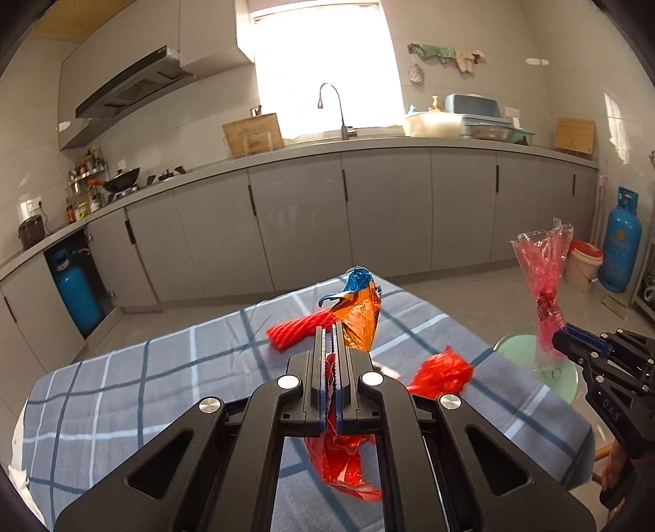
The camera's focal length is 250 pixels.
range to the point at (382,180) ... 1084 mm
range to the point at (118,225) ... 1129 mm
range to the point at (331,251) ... 1239 mm
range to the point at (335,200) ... 1127 mm
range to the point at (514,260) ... 1272 mm
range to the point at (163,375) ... 315 mm
